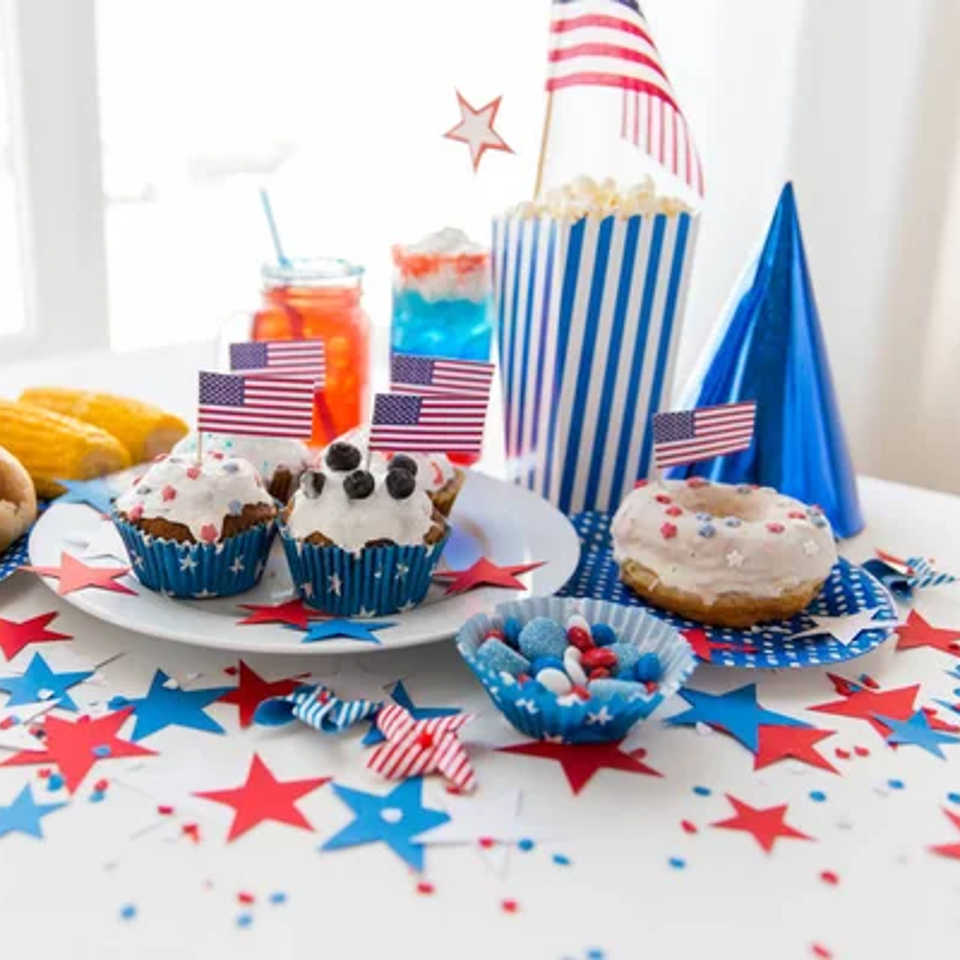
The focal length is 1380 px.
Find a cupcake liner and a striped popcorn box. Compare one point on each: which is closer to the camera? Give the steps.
Cupcake liner: at (598, 706), depth ≈ 50.7 cm
Striped popcorn box: at (586, 346), depth ≈ 71.7 cm
Compare the depths: 50.7 < 71.7
Answer: cupcake liner
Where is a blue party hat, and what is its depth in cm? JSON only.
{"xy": [778, 382], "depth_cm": 70.5}
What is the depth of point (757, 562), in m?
0.583
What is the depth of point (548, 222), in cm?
69.8
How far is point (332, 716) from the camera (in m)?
0.529
